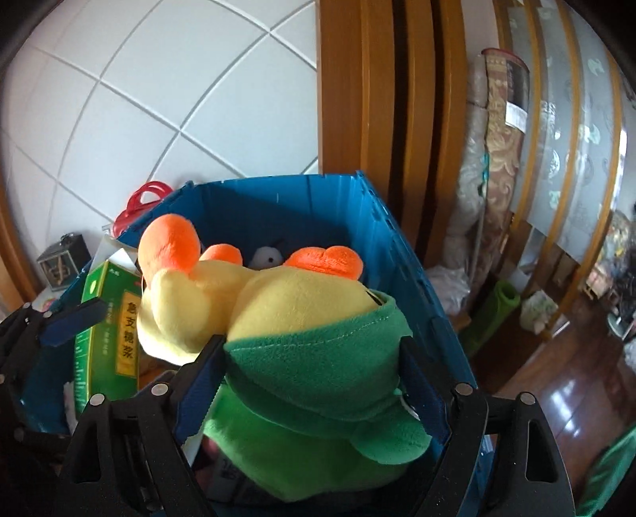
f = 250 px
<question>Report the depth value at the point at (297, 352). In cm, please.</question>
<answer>Roughly 8.8 cm.</answer>
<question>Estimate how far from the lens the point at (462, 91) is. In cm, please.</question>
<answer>Roughly 51.2 cm.</answer>
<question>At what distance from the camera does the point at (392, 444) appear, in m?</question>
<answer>Roughly 0.085 m.</answer>
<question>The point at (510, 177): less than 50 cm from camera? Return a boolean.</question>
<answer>False</answer>
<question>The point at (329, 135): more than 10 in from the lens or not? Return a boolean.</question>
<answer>True</answer>
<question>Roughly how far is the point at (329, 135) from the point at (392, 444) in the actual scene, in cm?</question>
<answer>Roughly 68.5 cm.</answer>
